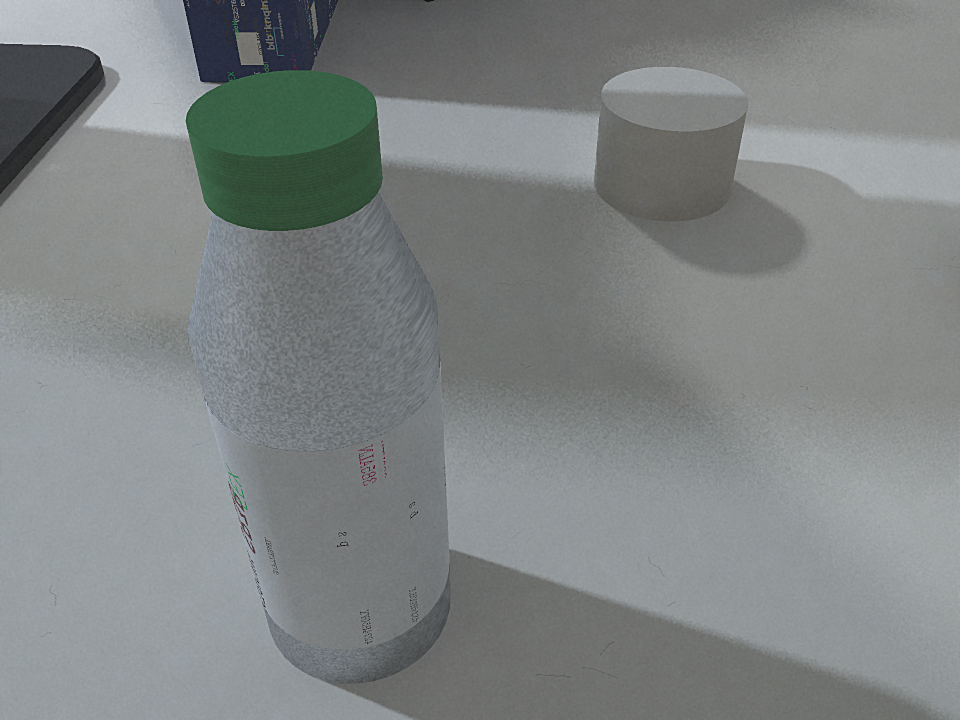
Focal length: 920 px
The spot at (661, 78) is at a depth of 0.376 metres.
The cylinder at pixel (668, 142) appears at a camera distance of 0.345 metres.
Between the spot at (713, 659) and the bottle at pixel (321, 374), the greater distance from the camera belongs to the spot at (713, 659).
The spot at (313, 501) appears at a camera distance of 0.174 metres.
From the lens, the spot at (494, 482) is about 0.265 metres away.
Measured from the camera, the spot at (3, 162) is 0.387 metres away.
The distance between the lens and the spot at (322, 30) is 0.502 metres.
